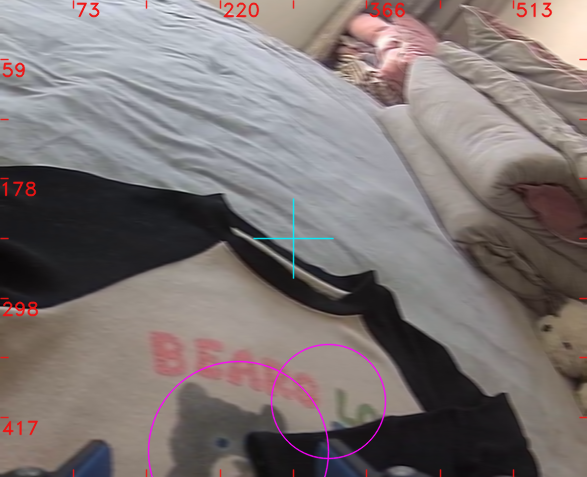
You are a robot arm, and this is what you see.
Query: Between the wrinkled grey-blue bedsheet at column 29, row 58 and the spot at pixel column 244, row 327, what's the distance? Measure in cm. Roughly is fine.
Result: ~36 cm
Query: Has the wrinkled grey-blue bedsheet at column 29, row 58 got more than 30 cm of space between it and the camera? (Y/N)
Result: Y
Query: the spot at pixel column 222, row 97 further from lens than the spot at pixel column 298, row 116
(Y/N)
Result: N
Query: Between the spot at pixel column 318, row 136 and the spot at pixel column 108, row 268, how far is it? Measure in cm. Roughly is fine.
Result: ~58 cm
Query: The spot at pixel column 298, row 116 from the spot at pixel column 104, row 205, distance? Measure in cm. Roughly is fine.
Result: ~55 cm
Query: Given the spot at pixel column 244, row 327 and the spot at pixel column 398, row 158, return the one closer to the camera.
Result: the spot at pixel column 244, row 327
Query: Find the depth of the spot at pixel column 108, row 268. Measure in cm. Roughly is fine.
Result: ~25 cm
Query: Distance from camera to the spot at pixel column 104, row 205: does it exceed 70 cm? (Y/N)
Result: N
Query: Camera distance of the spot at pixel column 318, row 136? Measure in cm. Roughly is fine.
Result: ~78 cm
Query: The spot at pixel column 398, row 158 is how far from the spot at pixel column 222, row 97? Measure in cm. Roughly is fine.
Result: ~52 cm
